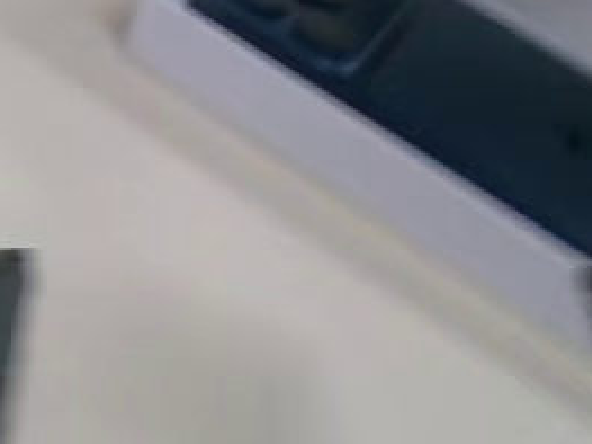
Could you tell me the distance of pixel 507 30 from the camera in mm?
237

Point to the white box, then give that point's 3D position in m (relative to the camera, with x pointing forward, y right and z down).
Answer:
(345, 138), at (0.187, 0.010, -0.018)

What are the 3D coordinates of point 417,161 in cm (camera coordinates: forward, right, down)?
(18.2, 2.4, -1.2)

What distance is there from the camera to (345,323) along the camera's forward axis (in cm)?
17.8

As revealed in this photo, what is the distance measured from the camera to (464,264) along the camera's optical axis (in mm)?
193

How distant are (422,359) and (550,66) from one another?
0.095 meters

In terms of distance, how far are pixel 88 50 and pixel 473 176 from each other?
0.298 feet

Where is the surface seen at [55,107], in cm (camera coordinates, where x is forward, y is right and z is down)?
(18.5, -5.1, -2.4)

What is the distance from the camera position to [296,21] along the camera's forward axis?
19.7 centimetres

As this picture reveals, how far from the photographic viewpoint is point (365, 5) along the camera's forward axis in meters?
0.215

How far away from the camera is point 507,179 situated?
19.0 cm

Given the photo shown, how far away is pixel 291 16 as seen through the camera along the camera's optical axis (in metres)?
0.198

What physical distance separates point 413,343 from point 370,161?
0.039 meters

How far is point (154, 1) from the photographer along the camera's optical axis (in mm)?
190
